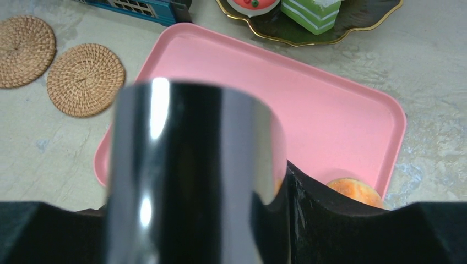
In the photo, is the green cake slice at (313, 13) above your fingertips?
Yes.
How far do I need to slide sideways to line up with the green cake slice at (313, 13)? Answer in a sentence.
The left/right gap between the gripper fingers and the green cake slice at (313, 13) measures 3.3 in right.
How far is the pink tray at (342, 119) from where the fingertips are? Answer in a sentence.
The Euclidean distance from the gripper fingertips to the pink tray at (342, 119) is 6.8 in.
